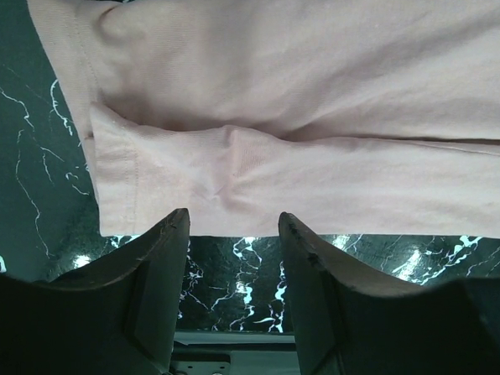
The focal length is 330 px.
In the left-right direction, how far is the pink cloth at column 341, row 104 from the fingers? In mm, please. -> 66 mm right
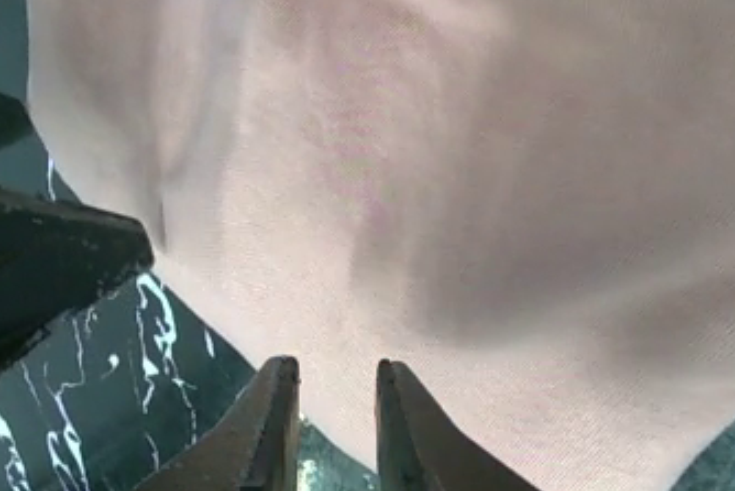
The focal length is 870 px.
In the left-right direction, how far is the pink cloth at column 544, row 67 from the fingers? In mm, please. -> 39 mm right
